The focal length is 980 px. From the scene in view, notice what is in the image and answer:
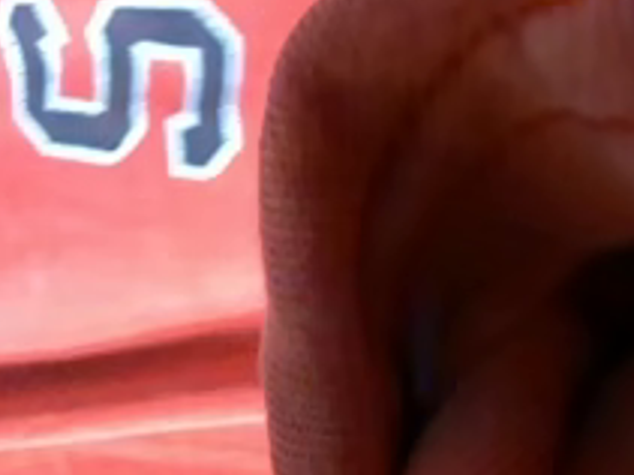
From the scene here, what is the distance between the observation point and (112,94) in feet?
0.609

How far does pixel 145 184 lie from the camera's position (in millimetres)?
187

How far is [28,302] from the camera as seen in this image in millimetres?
204

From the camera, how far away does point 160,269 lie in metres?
0.191

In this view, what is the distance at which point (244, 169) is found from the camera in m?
0.179

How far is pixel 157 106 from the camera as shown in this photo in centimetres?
18.3

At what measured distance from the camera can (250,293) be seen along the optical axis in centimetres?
18.6

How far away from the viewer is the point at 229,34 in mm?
174

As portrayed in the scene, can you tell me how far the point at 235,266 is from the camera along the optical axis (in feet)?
0.605
